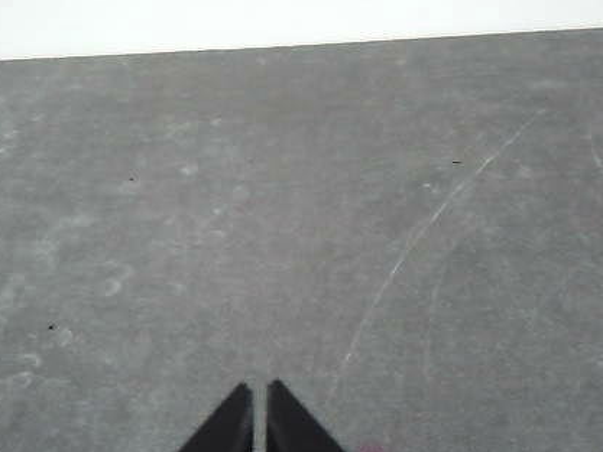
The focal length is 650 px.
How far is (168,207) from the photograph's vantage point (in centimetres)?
41.4

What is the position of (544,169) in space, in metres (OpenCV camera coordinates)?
(0.161, -0.037, 0.450)

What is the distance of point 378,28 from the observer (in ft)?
2.25

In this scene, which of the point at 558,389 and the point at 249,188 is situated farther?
the point at 249,188

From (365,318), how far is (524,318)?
0.247 ft

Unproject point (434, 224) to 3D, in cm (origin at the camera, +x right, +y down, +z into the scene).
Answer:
(7.8, -0.1, 39.2)

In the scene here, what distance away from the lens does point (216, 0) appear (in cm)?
65.5

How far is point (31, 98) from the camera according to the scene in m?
0.58

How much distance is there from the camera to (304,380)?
285 millimetres

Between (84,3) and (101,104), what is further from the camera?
(84,3)

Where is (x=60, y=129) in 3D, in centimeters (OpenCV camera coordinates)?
(-19.6, -7.9, 52.1)

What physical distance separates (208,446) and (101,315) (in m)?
0.24

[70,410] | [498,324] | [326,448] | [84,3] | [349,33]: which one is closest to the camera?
[326,448]

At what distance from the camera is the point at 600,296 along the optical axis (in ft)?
1.10

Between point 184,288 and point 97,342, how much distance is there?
56 mm

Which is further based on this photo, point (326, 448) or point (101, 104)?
point (101, 104)

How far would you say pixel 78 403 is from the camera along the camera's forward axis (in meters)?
0.27

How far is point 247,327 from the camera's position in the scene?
1.031ft

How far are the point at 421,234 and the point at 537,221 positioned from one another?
0.228 ft

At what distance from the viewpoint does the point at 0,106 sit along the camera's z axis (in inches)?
22.18

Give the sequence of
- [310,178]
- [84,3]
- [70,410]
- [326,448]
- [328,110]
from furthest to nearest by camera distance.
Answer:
1. [84,3]
2. [328,110]
3. [310,178]
4. [70,410]
5. [326,448]

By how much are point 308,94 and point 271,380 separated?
1.131 feet

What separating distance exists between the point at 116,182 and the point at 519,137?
29.3 centimetres
